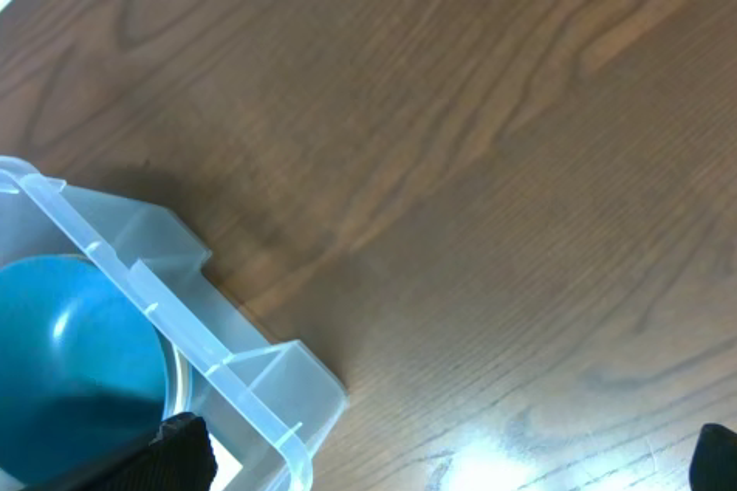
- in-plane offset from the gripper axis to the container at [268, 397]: left: 113 mm / down: 131 mm
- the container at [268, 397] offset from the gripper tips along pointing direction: 186 mm
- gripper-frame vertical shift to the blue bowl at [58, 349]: down: 150 mm
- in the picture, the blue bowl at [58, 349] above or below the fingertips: above
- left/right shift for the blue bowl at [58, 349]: left: 316 mm
